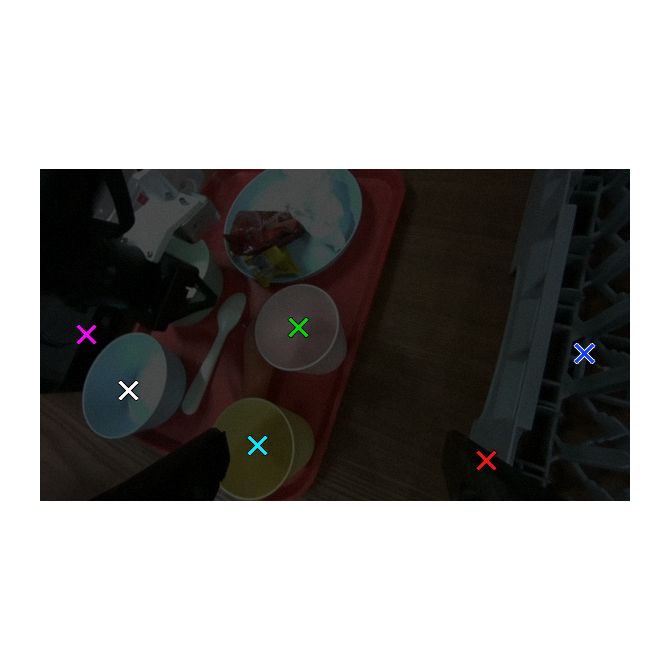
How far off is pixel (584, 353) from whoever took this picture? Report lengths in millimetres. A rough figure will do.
The camera is 247 mm from pixel (584, 353).
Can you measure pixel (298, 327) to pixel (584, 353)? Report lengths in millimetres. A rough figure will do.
About 257 mm, straight-line.
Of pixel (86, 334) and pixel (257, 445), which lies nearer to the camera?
Pixel (257, 445) is in front.
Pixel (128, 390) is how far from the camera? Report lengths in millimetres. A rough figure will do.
383 mm or so.
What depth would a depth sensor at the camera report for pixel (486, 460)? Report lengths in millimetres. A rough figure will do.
It's roughly 71 mm from the lens.
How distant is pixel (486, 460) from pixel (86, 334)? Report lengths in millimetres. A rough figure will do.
About 478 mm, straight-line.
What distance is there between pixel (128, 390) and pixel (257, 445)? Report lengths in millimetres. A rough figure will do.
Around 217 mm.
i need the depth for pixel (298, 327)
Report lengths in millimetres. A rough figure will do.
I'd estimate 317 mm.
